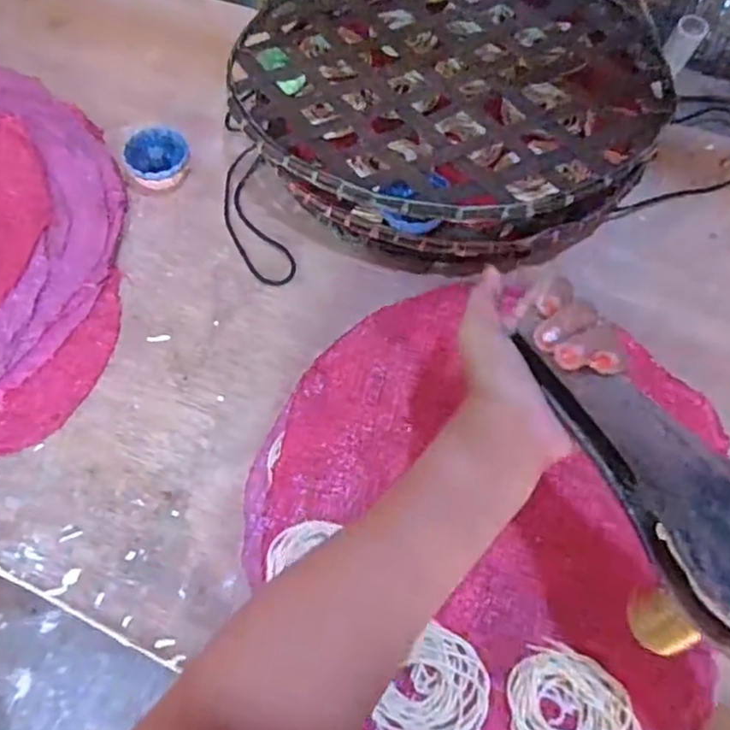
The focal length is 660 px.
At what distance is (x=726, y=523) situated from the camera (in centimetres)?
32.7

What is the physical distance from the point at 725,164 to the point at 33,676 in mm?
1411

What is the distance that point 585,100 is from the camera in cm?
61.8

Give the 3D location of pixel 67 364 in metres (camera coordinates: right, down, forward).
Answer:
(-0.249, 0.000, 0.536)

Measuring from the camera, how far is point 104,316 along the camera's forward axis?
1.824ft

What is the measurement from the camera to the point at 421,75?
0.636m

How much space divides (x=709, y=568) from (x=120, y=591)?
0.361 m

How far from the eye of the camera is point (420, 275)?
57.8 centimetres

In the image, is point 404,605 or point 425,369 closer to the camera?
point 404,605

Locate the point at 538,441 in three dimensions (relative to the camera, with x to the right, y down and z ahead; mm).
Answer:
(95, 41, 387)

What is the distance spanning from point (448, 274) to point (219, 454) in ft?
0.799

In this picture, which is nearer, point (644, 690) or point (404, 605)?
point (404, 605)

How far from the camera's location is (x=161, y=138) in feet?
2.008

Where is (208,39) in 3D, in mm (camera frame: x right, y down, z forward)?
(-190, -397, 756)

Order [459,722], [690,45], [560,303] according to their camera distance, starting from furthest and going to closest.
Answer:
[690,45], [459,722], [560,303]

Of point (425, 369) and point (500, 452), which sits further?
point (425, 369)

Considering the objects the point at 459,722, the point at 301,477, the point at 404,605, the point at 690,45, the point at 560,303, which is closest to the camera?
the point at 404,605

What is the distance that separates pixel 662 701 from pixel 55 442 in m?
0.452

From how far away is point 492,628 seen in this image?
1.514 ft

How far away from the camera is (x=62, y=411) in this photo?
520 millimetres

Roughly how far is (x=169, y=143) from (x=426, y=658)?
0.491m

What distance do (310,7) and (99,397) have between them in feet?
1.514

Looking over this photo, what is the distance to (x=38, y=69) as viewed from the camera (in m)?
0.681
